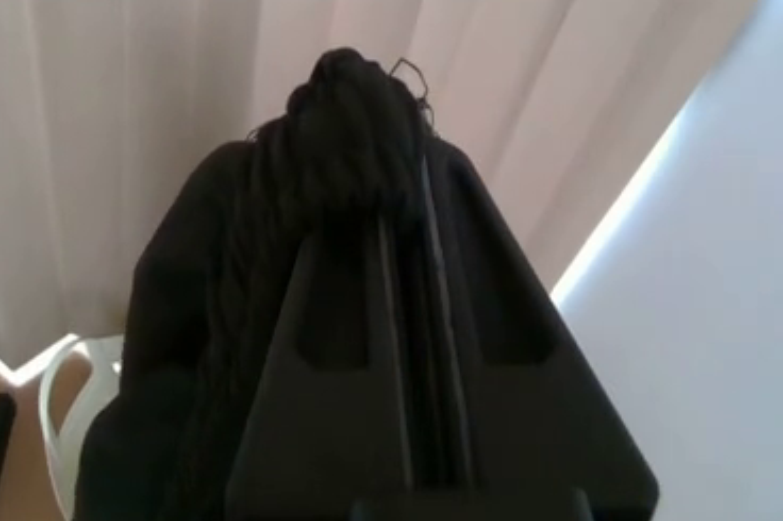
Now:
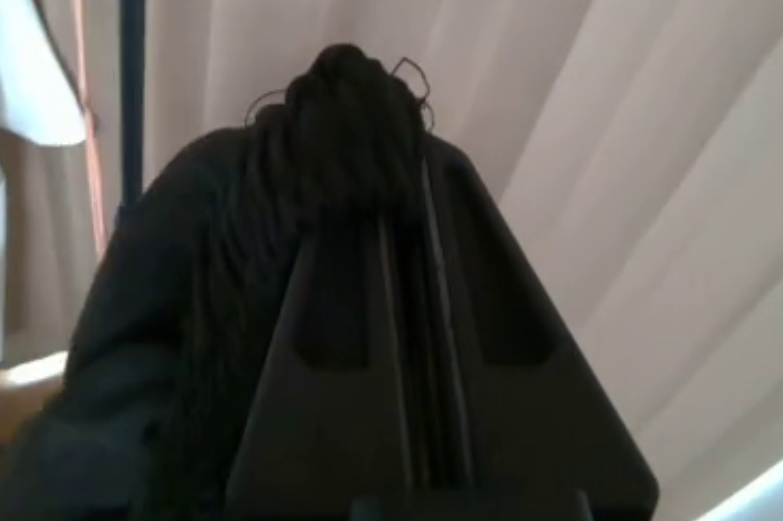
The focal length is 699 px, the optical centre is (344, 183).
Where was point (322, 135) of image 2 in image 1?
on the gripper
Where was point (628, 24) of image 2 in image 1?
out of view
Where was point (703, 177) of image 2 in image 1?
out of view
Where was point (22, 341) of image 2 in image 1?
out of view
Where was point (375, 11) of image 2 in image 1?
out of view
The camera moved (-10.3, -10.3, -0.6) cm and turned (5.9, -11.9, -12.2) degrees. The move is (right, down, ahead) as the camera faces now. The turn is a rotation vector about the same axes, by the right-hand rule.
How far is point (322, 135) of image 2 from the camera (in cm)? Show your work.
Match in image 1: it moves with the camera, so can't triangulate
Depth ≈ 11.6 cm
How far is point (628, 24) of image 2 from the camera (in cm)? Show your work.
Match in image 1: out of view, so can't triangulate
Depth ≈ 71.8 cm
